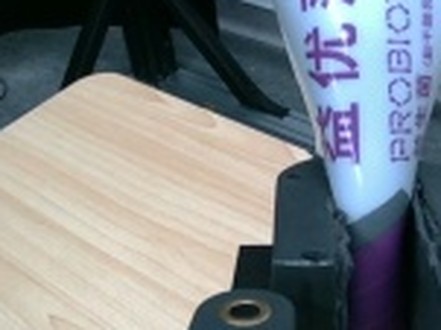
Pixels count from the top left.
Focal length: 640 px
**Question:** Please determine whether the spot at (x=141, y=80) is closer to the camera than the toothpaste tube near (x=372, y=10). Write 1 for yes and 0 for no.
**Answer:** 0

**Question:** What distance is there between the toothpaste tube near (x=372, y=10) and the spot at (x=141, y=80), in cm? A rough figure will do.
**Answer:** 158

**Question:** Please report the distance between the lens and the spot at (x=229, y=85). (in cm) A rough figure will do.
**Answer:** 143

**Question:** Camera-to-spot at (x=54, y=65) range, in cm? A rough figure will do.
**Answer:** 174

